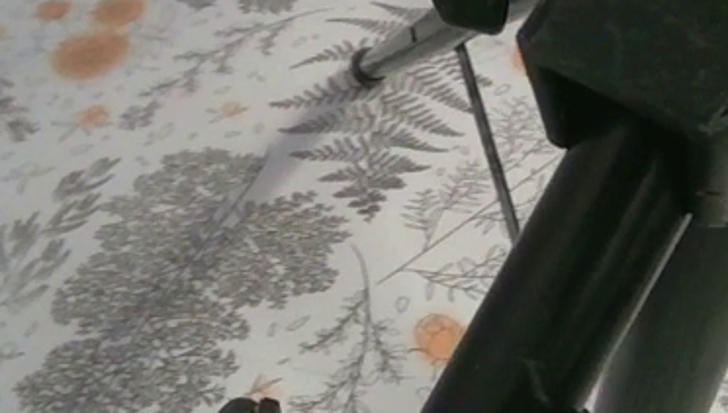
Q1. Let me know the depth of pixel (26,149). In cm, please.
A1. 39.5 centimetres

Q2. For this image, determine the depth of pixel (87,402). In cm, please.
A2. 30.1 centimetres

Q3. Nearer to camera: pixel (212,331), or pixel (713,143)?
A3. Pixel (713,143)

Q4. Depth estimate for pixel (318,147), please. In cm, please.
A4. 38.1 centimetres

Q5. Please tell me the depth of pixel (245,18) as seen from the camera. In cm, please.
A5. 45.5 centimetres

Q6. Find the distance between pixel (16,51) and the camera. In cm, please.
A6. 44.8 centimetres

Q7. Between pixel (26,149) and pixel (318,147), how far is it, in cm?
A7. 13.6 centimetres

